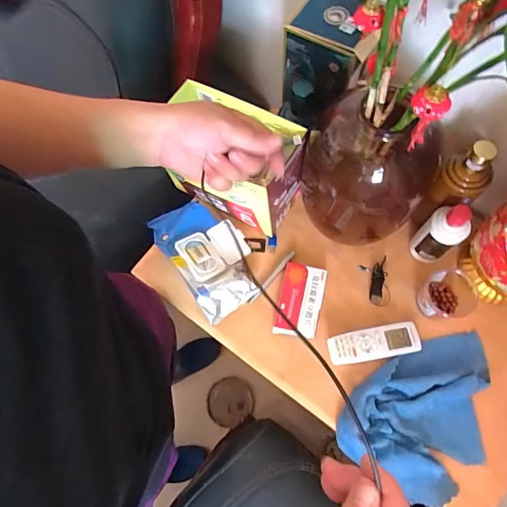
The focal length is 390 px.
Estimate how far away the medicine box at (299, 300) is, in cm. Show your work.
Edge pixels: (306, 266), (292, 335)
True size ≈ 12.9 cm
Size in pixels = √((306 − 292)² + (335 − 266)²) = 70 px
Depth = focal length × true size / size in pixels = 390 × 12.9 / 70 = 71.9 cm
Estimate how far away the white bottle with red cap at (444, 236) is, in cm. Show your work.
Edge pixels: (410, 252), (471, 210)
True size ≈ 12.7 cm
Size in pixels = √((471 − 410)² + (252 − 210)²) = 74 px
Depth = focal length × true size / size in pixels = 390 × 12.7 / 74 = 66.9 cm
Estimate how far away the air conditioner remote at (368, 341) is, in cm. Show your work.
Edge pixels: (328, 352), (418, 335)
True size ≈ 15.9 cm
Size in pixels = √((418 − 328)² + (352 − 335)²) = 92 px
Depth = focal length × true size / size in pixels = 390 × 15.9 / 92 = 67.4 cm
